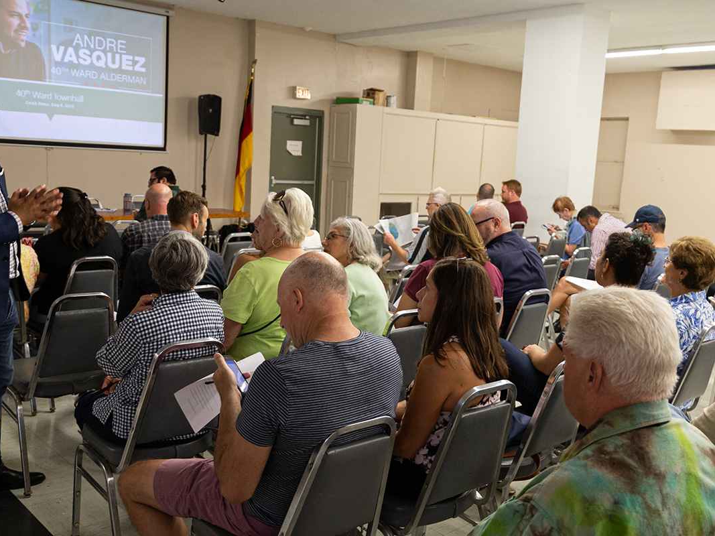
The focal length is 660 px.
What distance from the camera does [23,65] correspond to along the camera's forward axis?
318 inches

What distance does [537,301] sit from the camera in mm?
4095

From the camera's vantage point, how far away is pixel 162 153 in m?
9.31

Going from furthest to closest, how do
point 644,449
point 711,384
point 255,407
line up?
point 711,384
point 255,407
point 644,449

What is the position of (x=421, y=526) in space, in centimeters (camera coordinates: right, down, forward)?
(21, 83, 213)

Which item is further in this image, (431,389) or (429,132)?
(429,132)

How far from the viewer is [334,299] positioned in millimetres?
1930

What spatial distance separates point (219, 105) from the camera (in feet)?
30.8

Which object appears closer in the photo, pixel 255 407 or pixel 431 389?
pixel 255 407

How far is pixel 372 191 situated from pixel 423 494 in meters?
8.94

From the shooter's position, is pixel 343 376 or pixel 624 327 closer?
pixel 624 327

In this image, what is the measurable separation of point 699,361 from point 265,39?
8.38 meters

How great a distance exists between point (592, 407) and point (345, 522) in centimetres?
94

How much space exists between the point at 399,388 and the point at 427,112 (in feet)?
32.2

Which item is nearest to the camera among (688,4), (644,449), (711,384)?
(644,449)

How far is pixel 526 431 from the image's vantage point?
7.68 feet

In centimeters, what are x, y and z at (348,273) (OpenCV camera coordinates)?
(-4, 2, 321)

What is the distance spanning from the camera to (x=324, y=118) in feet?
35.2

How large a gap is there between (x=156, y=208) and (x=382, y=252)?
10.1 feet

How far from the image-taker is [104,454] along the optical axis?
7.89ft

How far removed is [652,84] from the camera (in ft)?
41.1

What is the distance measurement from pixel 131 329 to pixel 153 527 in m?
0.65

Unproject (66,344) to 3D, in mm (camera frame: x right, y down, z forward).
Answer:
(-1236, 328, 2922)
